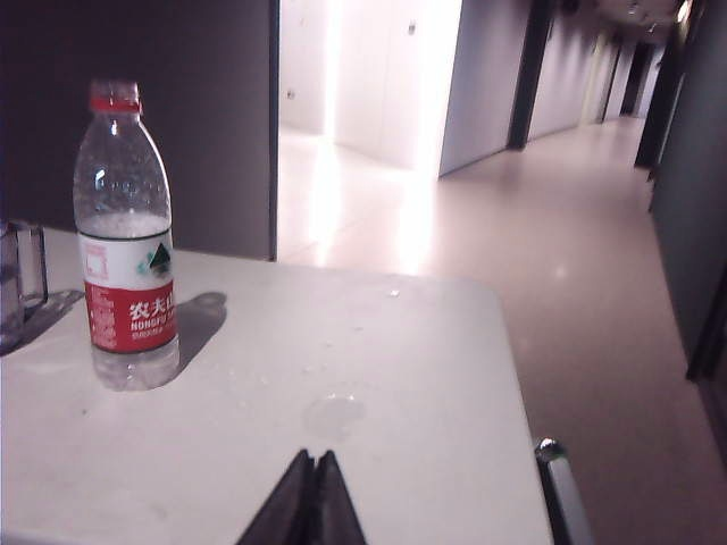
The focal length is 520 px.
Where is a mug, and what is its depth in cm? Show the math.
Position in the image: (28, 295)
Edge pixels: (23, 224), (23, 329)
Apparent size = 329 - 224 = 105 px
Actual size ≈ 9.6 cm
Depth = focal length * actual size / apparent size = 520 * 9.6 / 105 = 47.5 cm
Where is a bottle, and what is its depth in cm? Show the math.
Position in the image: (122, 209)
Edge pixels: (115, 82), (132, 388)
Apparent size = sqrt((132 - 115)^2 + (388 - 82)^2) = 306 px
Actual size ≈ 22.9 cm
Depth = focal length * actual size / apparent size = 520 * 22.9 / 306 = 38.9 cm
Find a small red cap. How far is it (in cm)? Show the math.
Position in the image: (109, 95)
Edge pixels: (115, 81), (115, 111)
Apparent size = 111 - 81 = 30 px
Actual size ≈ 2.1 cm
Depth = focal length * actual size / apparent size = 520 * 2.1 / 30 = 36.4 cm
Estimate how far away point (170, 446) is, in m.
0.359
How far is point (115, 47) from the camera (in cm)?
172.5
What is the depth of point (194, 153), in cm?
224.9
